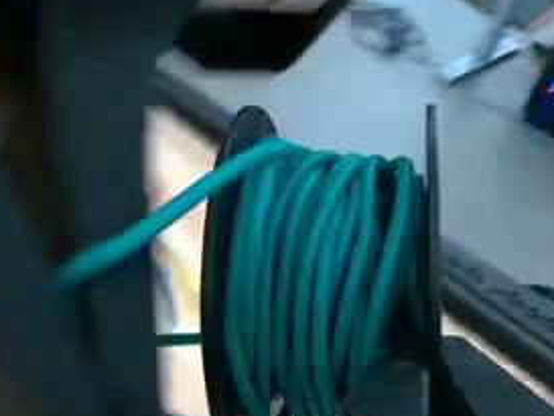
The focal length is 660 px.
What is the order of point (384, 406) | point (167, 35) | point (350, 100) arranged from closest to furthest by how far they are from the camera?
point (384, 406), point (167, 35), point (350, 100)

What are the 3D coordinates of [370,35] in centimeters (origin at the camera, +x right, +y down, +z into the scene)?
(37.4, -67.4, 259.3)

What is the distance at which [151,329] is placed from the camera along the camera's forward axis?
82mm

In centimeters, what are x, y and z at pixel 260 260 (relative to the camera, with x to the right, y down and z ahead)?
(-0.2, 0.9, 11.1)

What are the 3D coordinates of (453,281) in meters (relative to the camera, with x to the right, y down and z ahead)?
(0.111, 0.046, 0.400)

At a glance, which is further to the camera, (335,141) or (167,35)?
(335,141)

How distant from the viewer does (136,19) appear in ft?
0.31

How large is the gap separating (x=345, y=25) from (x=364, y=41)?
11.9cm

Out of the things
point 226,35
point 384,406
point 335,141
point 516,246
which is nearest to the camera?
point 384,406

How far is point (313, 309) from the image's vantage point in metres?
0.11

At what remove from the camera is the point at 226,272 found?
115mm

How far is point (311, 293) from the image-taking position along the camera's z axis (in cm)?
10.8

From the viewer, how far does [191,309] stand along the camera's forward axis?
0.36m

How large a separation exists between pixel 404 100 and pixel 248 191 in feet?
7.33

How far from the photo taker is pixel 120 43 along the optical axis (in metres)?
0.09

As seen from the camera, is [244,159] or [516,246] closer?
[244,159]

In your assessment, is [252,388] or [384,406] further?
[252,388]

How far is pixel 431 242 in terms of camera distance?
106 mm

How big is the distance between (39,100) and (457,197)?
6.221 ft

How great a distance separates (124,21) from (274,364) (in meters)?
0.06

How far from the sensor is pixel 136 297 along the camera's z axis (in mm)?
82

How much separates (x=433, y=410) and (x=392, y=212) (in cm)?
3.7

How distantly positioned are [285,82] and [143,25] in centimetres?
209.5
